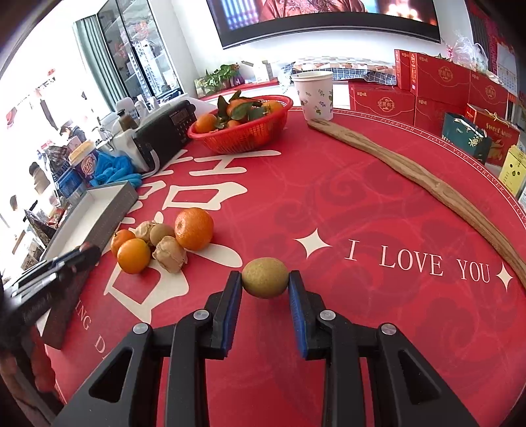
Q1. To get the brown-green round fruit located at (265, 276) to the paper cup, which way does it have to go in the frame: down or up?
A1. Up

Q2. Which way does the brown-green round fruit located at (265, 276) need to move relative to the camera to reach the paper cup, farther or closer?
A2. Farther

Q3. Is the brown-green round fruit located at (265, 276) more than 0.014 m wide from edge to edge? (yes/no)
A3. Yes

